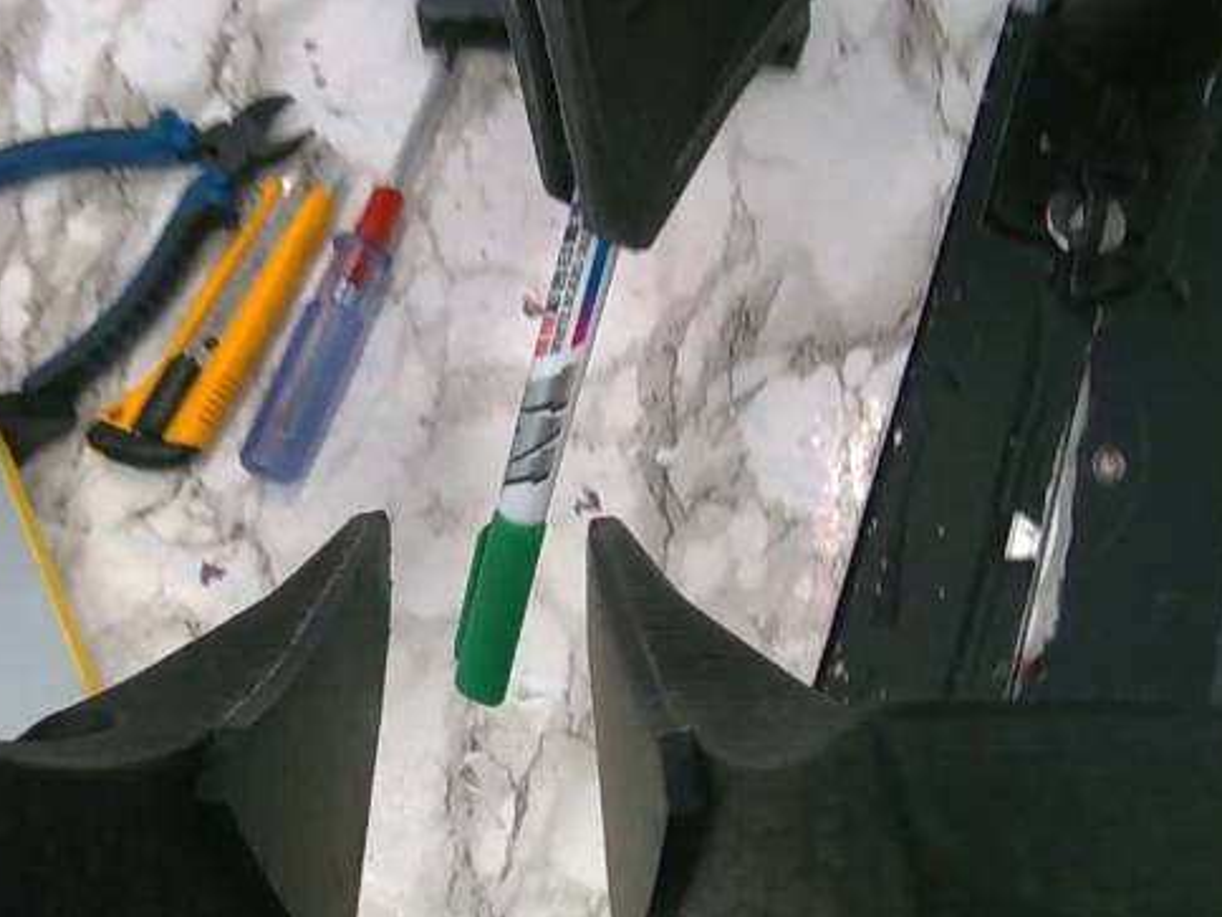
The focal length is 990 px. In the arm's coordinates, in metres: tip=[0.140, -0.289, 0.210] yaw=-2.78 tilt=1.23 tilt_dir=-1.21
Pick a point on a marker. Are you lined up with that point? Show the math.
Marker: at (511, 541)
Going straight down, the gripper lands at: (502, 593)
Offset right in the image ~ 0.001 m
Offset up in the image ~ 0.009 m
Image right, in the arm's axes = (cos(yaw), sin(yaw)) = (cos(-2.78), sin(-2.78)) = (-0.935, -0.354)
Image up, in the arm's axes = (-sin(yaw), cos(yaw)) = (0.354, -0.935)
Move = offset right * image right + offset up * image up = 0.001 * (-0.935, -0.354) + 0.009 * (0.354, -0.935) = (0.002, -0.009) m
Goal = tip + move = (0.140, -0.289) + (0.002, -0.009) = (0.142, -0.298) m
Length of the move = sqrt(0.002**2 + (-0.009)**2) = 0.009 m
Lined up (within 0.02 m)? 0.009 < 0.02, so yes
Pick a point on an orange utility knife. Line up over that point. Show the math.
Orange utility knife: at (162, 425)
Going straight down, the gripper lands at: (502, 593)
Offset right in the image ~ -0.126 m
Offset up in the image ~ 0.084 m
Image right, in the arm's axes = (cos(yaw), sin(yaw)) = (cos(-2.78), sin(-2.78)) = (-0.935, -0.354)
Image up, in the arm's axes = (-sin(yaw), cos(yaw)) = (0.354, -0.935)
Move = offset right * image right + offset up * image up = -0.126 * (-0.935, -0.354) + 0.084 * (0.354, -0.935) = (0.148, -0.034) m
Goal = tip + move = (0.140, -0.289) + (0.148, -0.034) = (0.288, -0.323) m
Length of the move = sqrt(0.148**2 + (-0.034)**2) = 0.152 m
Lined up before moving (within 0.02 m)? 0.152 >= 0.02, so no
